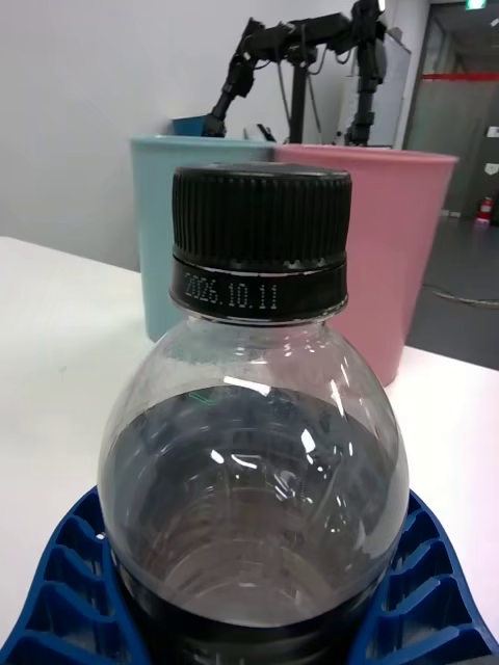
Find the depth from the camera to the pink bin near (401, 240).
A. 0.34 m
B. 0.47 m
A
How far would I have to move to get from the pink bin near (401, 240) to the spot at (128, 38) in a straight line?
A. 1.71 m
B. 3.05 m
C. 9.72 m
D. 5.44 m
A
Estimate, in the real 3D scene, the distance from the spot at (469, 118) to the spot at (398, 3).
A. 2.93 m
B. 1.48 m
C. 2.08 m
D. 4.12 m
C
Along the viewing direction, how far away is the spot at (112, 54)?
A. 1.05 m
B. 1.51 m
B
